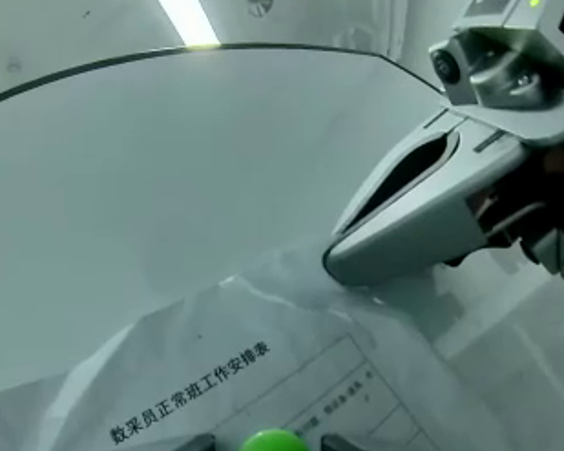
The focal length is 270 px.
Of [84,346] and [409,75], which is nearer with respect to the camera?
[84,346]

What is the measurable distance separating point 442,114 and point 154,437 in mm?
208

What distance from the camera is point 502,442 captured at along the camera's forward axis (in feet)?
0.327

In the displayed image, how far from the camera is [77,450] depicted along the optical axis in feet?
0.219

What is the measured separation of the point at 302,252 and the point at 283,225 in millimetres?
23

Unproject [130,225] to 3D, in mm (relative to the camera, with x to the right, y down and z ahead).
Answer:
(-86, -3, 148)

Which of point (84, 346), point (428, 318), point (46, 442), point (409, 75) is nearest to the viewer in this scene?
point (46, 442)

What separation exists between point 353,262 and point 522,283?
0.636ft

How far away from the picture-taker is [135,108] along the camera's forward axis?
242 mm

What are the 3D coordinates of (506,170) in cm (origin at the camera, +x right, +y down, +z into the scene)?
(7.6, -2.3, 8.3)

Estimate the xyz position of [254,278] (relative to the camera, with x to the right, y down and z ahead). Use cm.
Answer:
(-1.4, 2.7, 14.0)

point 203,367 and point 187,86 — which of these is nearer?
point 203,367

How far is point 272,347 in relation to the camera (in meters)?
0.115

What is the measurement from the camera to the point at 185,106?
0.256 m

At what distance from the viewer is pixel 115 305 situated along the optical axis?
0.114 meters

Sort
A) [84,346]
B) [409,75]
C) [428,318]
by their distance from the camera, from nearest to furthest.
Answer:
[84,346] → [428,318] → [409,75]

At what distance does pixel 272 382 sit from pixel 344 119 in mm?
282

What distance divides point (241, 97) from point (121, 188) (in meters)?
0.174

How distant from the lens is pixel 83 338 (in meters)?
0.099

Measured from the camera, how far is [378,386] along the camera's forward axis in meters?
0.112

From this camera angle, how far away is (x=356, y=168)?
0.238 meters

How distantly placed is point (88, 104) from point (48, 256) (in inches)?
7.40

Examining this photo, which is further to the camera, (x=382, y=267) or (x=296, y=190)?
(x=296, y=190)
